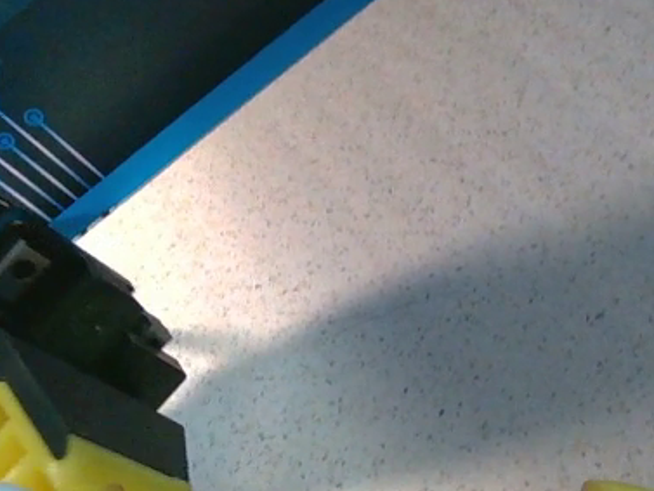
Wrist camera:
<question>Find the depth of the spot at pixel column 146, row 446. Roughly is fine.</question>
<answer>About 15 centimeters</answer>
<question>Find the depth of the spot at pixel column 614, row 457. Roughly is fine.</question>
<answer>About 34 centimeters</answer>
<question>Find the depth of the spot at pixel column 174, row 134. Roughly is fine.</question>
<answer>About 71 centimeters</answer>
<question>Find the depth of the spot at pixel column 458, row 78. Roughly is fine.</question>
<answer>About 54 centimeters</answer>
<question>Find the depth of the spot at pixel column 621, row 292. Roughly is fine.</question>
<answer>About 38 centimeters</answer>
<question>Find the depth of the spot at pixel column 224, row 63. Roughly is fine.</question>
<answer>About 71 centimeters</answer>
